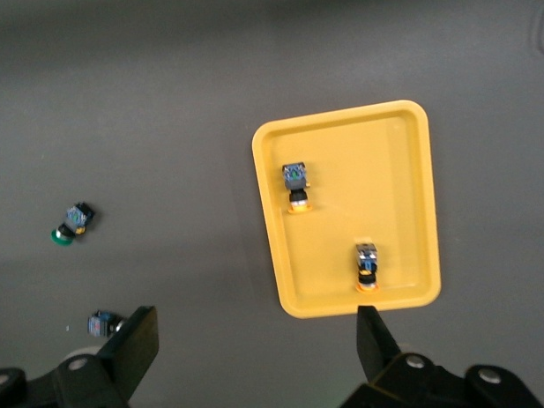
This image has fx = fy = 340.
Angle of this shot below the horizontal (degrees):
75
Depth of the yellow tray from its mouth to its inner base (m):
0.028
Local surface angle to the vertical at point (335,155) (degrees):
89
